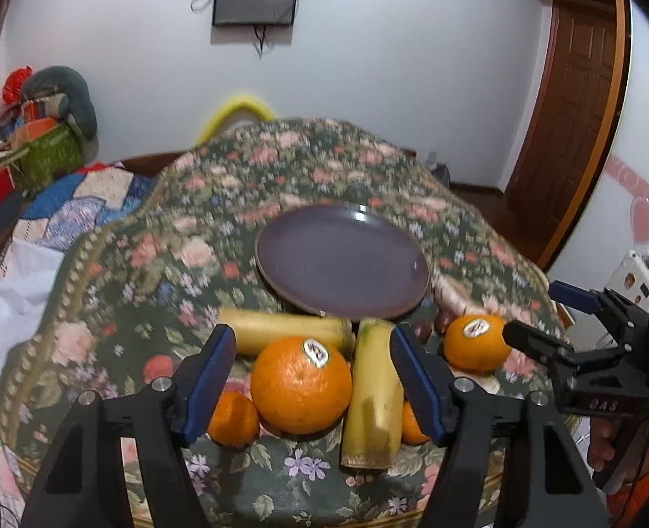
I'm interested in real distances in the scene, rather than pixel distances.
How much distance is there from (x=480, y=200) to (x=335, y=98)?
56.11 inches

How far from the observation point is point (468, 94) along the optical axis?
57.05 inches

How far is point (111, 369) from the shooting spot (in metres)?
0.169

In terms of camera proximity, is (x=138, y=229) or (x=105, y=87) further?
(x=105, y=87)

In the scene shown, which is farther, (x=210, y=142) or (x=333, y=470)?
(x=210, y=142)

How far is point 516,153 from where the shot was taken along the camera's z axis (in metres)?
1.778

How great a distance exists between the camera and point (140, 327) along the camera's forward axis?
0.199 meters

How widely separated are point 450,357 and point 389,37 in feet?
5.377

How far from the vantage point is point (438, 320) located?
0.825 feet

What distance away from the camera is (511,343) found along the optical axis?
0.147 meters

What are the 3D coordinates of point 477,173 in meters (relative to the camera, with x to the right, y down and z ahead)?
(1.245, -0.725, 1.939)

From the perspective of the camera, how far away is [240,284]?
0.266 metres

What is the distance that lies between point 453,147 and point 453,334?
6.409ft

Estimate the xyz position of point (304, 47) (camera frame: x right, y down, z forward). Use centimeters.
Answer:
(-8.9, -110.6, 111.8)

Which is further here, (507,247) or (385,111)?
(385,111)

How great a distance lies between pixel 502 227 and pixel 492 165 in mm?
566

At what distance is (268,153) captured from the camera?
0.589 m

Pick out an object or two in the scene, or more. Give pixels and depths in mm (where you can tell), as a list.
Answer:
- empty purple plate (343, 262): 313 mm
- wooden door (582, 114)
